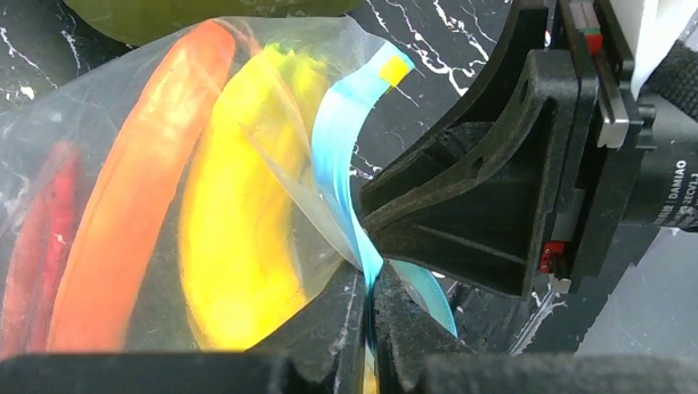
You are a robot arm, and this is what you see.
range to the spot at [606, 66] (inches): 6
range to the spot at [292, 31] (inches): 8
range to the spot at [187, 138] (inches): 8
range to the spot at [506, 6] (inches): 20
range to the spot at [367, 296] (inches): 4
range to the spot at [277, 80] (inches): 8
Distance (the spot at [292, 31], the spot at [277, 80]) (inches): 1
